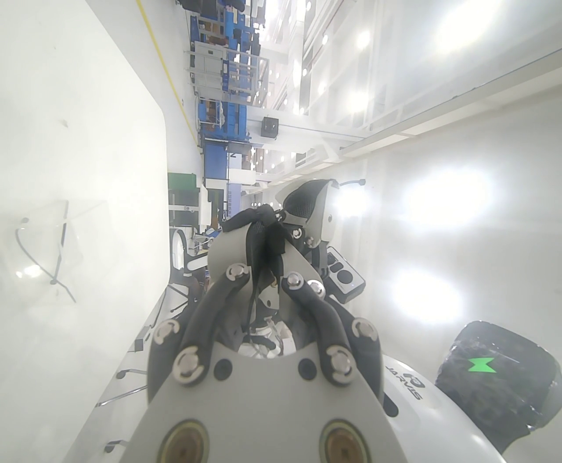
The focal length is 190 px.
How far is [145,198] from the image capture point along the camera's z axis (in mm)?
499

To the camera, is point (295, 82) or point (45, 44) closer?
point (45, 44)

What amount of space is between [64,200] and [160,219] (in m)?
0.382

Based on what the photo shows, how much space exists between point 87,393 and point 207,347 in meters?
0.386

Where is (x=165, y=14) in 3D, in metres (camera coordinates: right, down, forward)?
(-1.420, -2.917, 2.649)

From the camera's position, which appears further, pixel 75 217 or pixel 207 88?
pixel 207 88

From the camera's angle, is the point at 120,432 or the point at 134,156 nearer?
the point at 134,156

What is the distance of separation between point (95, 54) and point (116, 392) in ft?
8.167

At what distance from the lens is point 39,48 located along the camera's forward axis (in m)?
0.209

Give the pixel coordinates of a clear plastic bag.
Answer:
(45, 246)

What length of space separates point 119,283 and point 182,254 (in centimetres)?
246.9

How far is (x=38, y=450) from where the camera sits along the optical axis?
0.211m

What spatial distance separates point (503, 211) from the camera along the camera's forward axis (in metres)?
3.342

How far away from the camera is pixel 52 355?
0.747ft

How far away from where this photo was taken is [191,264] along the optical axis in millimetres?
2783

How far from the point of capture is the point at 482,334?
0.481 meters

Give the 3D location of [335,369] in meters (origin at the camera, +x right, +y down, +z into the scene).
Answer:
(0.020, 0.044, 0.061)

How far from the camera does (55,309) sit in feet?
0.761
